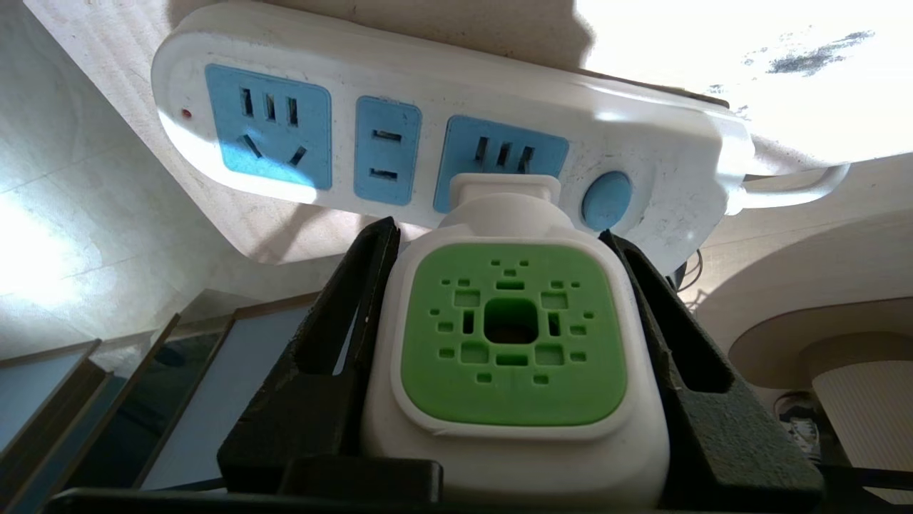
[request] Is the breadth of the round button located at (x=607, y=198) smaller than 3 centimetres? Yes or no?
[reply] yes
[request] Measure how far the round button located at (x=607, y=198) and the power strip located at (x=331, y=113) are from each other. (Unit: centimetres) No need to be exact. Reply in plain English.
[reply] Measured point to point, the round button located at (x=607, y=198) and the power strip located at (x=331, y=113) are 9 centimetres apart.
